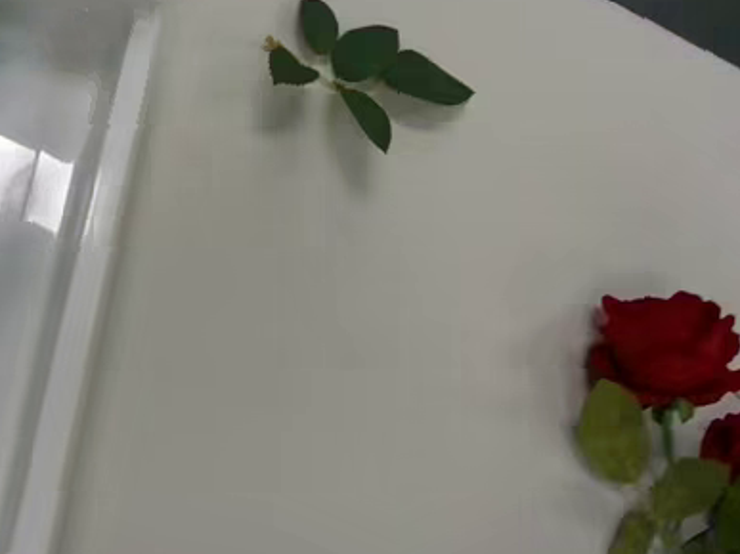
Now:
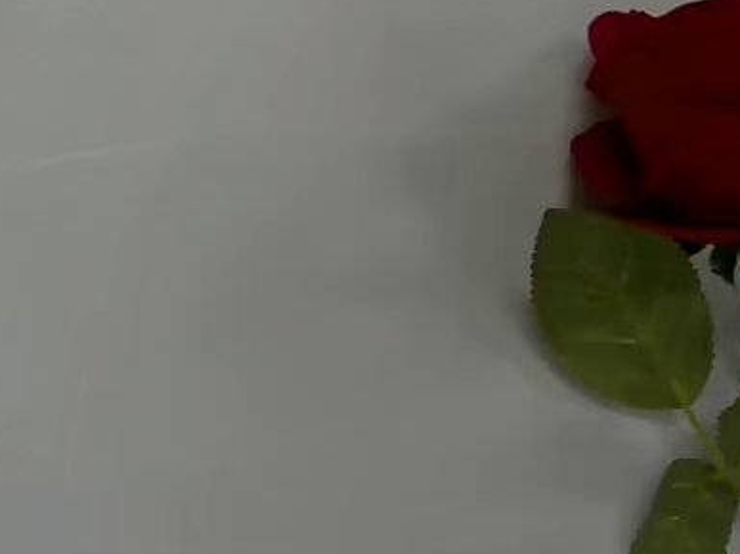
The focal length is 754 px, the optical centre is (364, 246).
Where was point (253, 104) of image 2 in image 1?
[462, 310]
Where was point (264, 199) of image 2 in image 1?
[465, 356]
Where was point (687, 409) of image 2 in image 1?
[634, 484]
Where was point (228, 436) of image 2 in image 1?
[447, 467]
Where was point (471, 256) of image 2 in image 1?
[545, 398]
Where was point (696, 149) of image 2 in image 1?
[655, 362]
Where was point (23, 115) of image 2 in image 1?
[372, 298]
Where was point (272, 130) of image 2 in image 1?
[469, 324]
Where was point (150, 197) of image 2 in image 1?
[420, 346]
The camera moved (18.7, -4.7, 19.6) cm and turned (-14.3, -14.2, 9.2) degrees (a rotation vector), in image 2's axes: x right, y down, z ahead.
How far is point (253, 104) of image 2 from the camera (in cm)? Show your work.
In image 1: (462, 310)
Lens distortion: small
Without the rotation = (462, 310) rotated by (14.3, 14.2, -9.2) degrees = (660, 84)
Disparity in x = 660 - 253 = 407 px
Pixels from centre = 660 - 364 = 296 px
Depth = (focal length × move right - pixels from centre × move ahead) / disparity = (754 × 18.7 - 296 × 19.6) / 407 = (14099.8 - 5801.6) / 407 = 8298.2 / 407 = 20.4 cm
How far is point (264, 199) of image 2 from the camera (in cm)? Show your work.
In image 1: (465, 356)
Lens distortion: small
Without the rotation = (465, 356) rotated by (14.3, 14.2, -9.2) degrees = (668, 133)
Disparity in x = 668 - 264 = 404 px
Pixels from centre = 668 - 364 = 304 px
Depth = (focal length × move right - pixels from centre × move ahead) / disparity = (754 × 18.7 - 304 × 19.6) / 404 = (14099.8 - 5958.4) / 404 = 8141.4 / 404 = 20.2 cm
